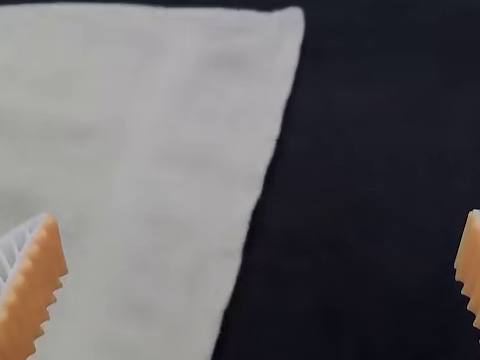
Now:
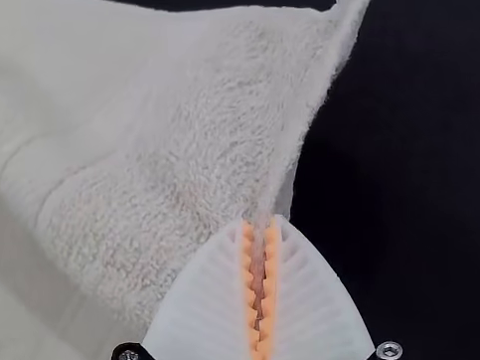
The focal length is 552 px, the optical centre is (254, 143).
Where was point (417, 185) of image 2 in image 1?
[271, 186]
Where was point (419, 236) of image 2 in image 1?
[280, 217]
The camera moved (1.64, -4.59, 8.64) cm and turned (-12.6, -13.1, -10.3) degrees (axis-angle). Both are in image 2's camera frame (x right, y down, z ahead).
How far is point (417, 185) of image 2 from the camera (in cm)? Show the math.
Match in image 1: (271, 186)
Lens distortion: too large to triangulate
Estimated depth ≈ 18.1 cm
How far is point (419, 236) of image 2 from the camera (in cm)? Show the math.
Match in image 1: (280, 217)
Lens distortion: too large to triangulate
Estimated depth ≈ 17.5 cm
